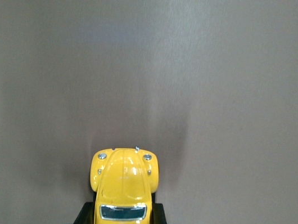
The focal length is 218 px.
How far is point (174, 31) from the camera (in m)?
0.164
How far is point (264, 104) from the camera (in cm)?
17.2
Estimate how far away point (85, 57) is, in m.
0.161
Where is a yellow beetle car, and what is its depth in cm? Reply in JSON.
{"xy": [121, 211], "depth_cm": 12.8}
